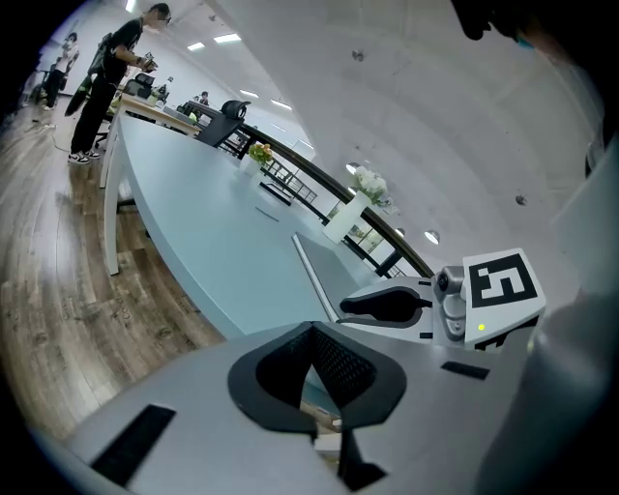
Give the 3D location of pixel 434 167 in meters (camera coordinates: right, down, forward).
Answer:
(2.820, -1.812, 2.405)

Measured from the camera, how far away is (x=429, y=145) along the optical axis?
2.096 metres

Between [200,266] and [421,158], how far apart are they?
4.094m

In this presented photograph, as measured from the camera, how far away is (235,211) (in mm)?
227

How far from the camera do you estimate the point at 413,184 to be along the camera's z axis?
3187mm

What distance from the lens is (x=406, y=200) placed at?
3713 mm

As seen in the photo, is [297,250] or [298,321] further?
[297,250]

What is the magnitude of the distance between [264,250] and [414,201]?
4745 mm

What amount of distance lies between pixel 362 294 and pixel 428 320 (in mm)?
83

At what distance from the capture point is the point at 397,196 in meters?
3.840

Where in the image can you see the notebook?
(333, 265)

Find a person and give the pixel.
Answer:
[106, 68]

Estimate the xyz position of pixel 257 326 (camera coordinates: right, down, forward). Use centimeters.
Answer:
(-3.9, 6.0, 10.2)

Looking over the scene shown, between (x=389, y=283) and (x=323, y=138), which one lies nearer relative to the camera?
(x=389, y=283)

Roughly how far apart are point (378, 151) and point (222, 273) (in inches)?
174.00

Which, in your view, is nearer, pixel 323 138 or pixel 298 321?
pixel 298 321

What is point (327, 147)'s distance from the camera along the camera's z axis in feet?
12.554

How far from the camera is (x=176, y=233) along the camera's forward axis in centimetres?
10.9

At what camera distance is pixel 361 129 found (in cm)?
292.2
